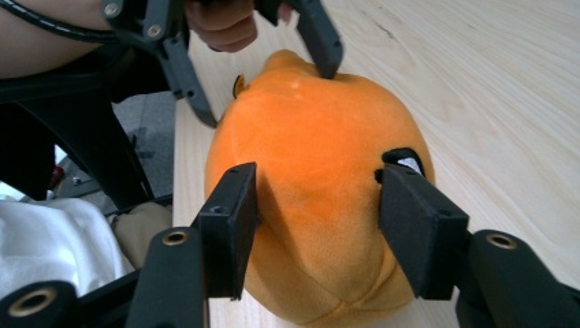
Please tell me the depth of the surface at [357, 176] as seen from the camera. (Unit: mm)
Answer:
98 mm
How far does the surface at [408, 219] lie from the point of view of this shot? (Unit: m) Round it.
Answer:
0.08 m
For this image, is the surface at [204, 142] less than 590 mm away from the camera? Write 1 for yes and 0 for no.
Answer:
1
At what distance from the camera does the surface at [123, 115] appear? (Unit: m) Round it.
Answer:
1.58 m
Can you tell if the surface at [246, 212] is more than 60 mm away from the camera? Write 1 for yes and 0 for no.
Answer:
1
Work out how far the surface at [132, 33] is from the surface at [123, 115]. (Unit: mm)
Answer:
1665 mm
